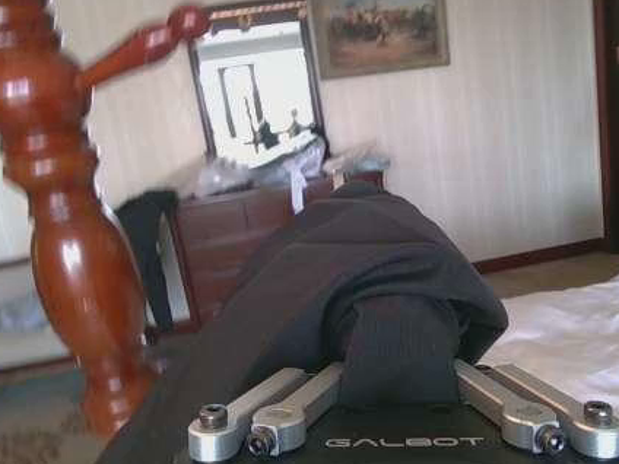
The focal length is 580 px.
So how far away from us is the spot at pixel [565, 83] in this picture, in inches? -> Roughly 141.5 in.
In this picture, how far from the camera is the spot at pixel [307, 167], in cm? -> I'd estimate 311.6 cm.
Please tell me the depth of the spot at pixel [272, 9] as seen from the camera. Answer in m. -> Roughly 3.298 m from the viewpoint.
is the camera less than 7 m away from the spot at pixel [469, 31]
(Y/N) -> Y
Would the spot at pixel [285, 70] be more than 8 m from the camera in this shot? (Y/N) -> N
